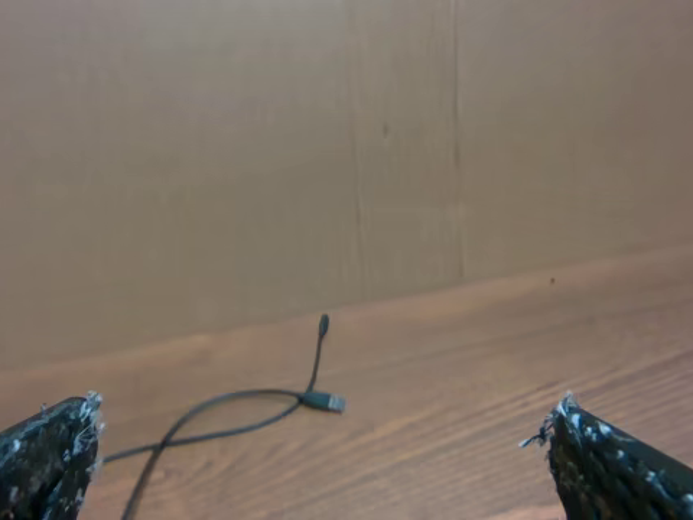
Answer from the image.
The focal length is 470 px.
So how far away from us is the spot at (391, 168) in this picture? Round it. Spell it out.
sixty-three centimetres
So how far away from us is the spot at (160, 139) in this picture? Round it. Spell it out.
fifty-six centimetres
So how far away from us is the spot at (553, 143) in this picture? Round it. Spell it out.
sixty-seven centimetres
